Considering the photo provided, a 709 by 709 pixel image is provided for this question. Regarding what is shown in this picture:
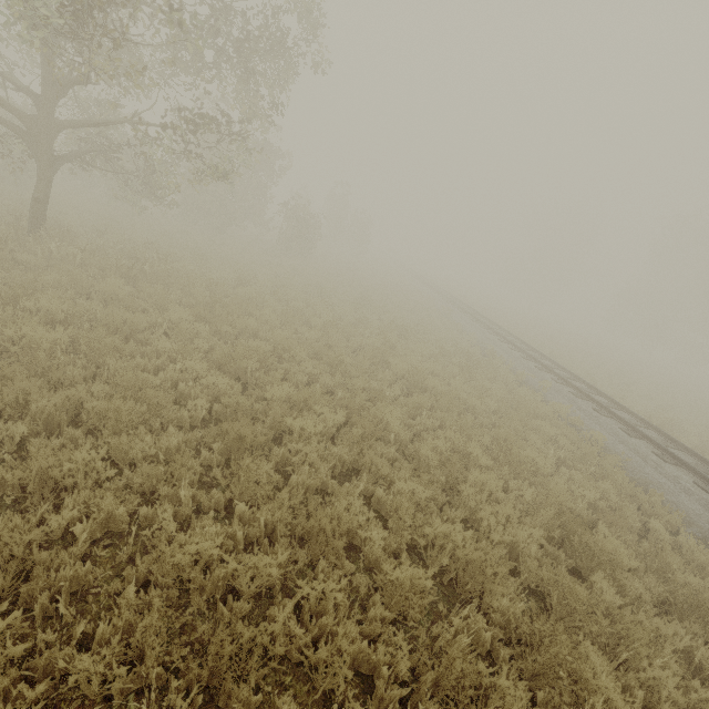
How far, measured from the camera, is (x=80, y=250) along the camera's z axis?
9883 mm

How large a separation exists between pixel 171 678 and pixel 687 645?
5.74 metres

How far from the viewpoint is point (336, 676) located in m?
2.99

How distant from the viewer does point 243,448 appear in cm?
506

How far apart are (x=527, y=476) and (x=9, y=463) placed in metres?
8.26

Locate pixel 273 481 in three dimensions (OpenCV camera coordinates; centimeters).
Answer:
(-119, 185, 516)

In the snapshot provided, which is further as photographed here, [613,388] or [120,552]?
[613,388]

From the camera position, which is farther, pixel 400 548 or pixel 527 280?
pixel 527 280

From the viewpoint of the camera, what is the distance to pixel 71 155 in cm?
1090

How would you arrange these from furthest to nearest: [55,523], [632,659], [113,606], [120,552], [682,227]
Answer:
[682,227] > [632,659] > [120,552] > [55,523] > [113,606]

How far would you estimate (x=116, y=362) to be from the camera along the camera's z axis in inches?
250

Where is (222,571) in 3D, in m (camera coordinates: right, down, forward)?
(-1.23, 2.02, 3.30)

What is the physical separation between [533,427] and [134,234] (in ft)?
51.2

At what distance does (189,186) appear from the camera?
68.0 feet

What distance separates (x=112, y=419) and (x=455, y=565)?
4886 mm

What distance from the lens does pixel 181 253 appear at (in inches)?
561

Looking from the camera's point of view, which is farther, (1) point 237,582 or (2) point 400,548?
(2) point 400,548

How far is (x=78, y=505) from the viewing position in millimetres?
3707

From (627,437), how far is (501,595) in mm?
8901

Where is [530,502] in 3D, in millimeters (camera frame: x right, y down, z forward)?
(3158, 2660, 6375)

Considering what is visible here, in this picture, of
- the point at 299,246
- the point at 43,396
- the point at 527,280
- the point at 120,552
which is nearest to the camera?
the point at 120,552

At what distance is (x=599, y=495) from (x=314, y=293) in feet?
42.3
